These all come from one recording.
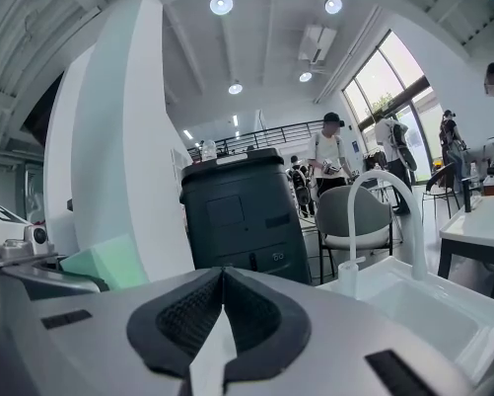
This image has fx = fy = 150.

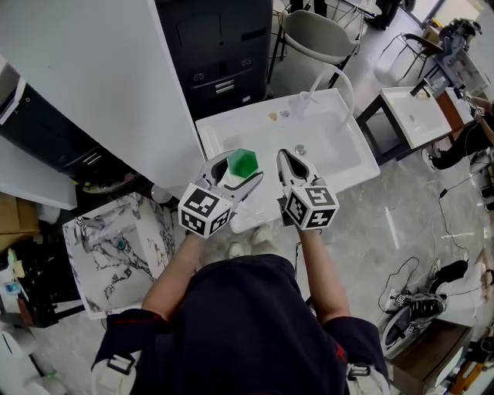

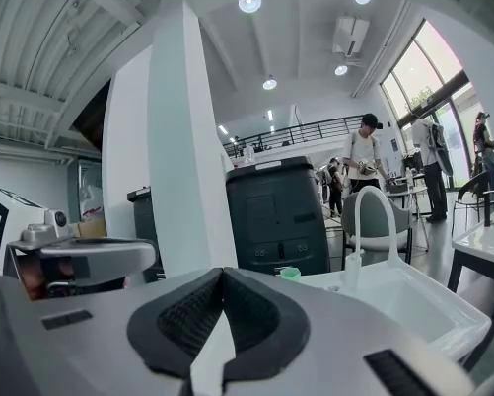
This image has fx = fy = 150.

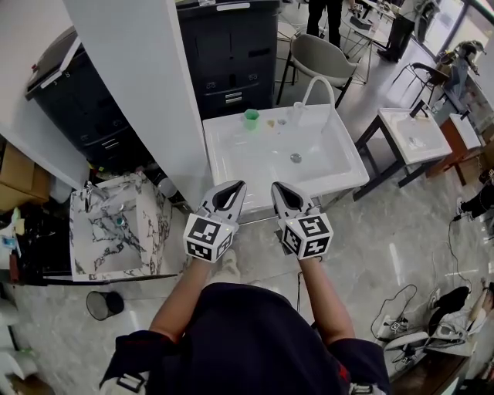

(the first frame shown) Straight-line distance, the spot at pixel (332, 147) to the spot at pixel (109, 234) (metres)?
Just about 2.12 meters.
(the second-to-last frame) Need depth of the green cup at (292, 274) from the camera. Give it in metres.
Roughly 0.51 meters.
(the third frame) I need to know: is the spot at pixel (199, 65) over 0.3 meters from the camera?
yes
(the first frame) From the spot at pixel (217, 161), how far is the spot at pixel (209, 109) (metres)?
6.37 meters
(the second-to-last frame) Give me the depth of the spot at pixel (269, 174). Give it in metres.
About 0.79 meters.
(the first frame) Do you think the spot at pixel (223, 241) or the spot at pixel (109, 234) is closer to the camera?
The spot at pixel (109, 234) is closer.
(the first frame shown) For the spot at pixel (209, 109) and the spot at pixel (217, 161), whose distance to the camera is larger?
the spot at pixel (209, 109)
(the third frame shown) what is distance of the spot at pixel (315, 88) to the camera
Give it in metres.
Approximately 5.35 meters.
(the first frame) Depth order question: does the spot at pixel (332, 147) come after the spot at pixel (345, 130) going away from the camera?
no
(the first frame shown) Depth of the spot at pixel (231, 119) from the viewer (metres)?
5.93 meters from the camera.
